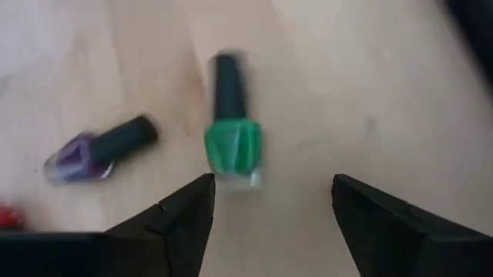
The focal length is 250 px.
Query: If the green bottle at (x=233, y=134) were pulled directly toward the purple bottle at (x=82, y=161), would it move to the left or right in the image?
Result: left
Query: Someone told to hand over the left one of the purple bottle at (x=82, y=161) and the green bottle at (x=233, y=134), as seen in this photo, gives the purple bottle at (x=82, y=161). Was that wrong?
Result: no
